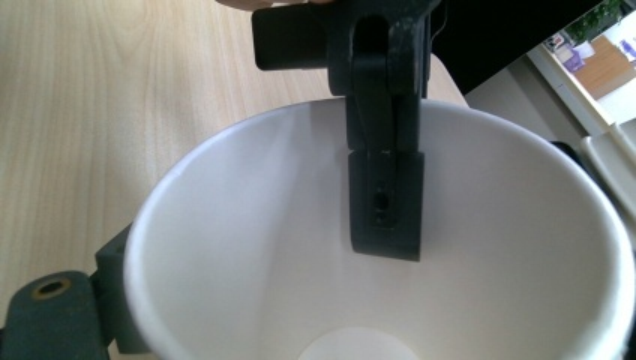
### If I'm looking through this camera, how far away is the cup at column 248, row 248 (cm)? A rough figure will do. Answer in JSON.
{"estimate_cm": 9}

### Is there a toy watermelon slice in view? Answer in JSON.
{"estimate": false}

